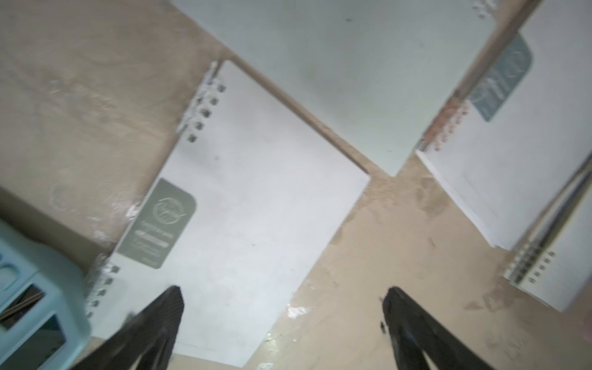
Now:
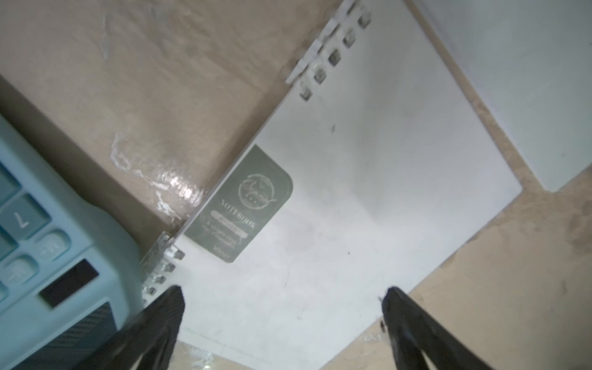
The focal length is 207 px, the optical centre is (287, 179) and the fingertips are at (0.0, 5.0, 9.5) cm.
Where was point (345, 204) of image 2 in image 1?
[241, 208]
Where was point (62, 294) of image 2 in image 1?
[16, 316]
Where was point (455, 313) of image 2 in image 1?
[358, 278]
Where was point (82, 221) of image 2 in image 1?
[28, 255]
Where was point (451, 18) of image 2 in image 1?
[287, 75]
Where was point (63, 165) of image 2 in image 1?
[9, 216]
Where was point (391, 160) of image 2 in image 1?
[267, 173]
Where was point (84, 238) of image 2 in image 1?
[30, 267]
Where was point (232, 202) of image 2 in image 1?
[150, 221]
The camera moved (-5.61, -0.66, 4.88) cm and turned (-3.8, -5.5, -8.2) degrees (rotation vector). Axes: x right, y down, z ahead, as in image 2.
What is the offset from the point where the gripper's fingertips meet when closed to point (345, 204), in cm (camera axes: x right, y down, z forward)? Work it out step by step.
Same point in image 1: (241, 208)
Lens distortion: small
Corrected for the turn = (241, 208) rotated by (3.8, 5.5, 8.2) degrees = (259, 188)
Disparity in x = 259 - 345 = -86 px
Pixels from centre = 259 - 287 = -28 px
Depth = (focal length * move right - pixels from centre * move ahead) / disparity = (207 * (-5.61) - (-28) * 4.88) / (-86) = (-1161.27 - (-136.64)) / (-86) = -1024.63 / (-86) = 11.9 cm
Right of the camera ≈ 3.4 cm
Down from the camera ≈ 1.3 cm
From the fingertips = (right, down, depth) - fingertips = (3.4, 1.3, 11.9) - (0.0, 5.0, 9.5) = (3.4, -3.7, 2.4) cm
Would the fingertips close on that exact spot? no
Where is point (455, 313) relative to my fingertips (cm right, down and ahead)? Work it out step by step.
Same point in image 1: (358, 278)
Lens distortion: small
Corrected for the turn = (358, 278) rotated by (3.8, 5.5, 8.2) degrees = (364, 275)
Disparity in x = 364 - 455 = -91 px
Pixels from centre = 364 - 287 = 77 px
Depth = (focal length * move right - pixels from centre * move ahead) / disparity = (207 * (-5.61) - 77 * 4.88) / (-91) = (-1161.27 - 375.76) / (-91) = -1537.03 / (-91) = 16.9 cm
Right of the camera ≈ 13.8 cm
Down from the camera ≈ 10.3 cm
From the fingertips = (right, down, depth) - fingertips = (13.8, 10.3, 16.9) - (0.0, 5.0, 9.5) = (13.8, 5.3, 7.4) cm
Would the fingertips close on that exact spot? no
